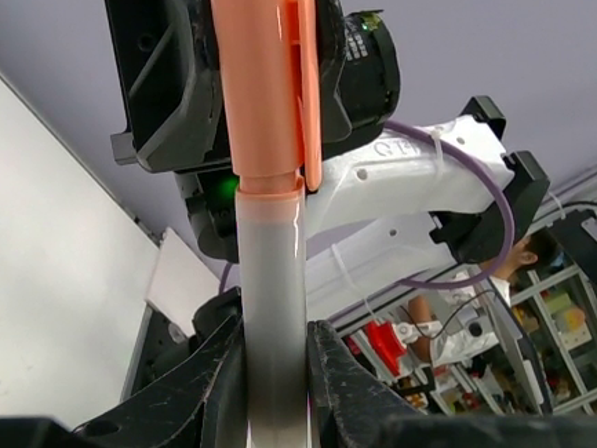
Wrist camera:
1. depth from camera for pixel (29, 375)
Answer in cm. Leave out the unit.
42.9
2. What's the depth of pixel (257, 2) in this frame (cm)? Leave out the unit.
9.9
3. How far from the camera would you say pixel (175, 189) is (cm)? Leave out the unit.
78.7
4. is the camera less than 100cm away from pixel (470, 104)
Yes
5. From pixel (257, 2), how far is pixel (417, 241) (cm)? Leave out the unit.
38.7
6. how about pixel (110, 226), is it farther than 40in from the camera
No
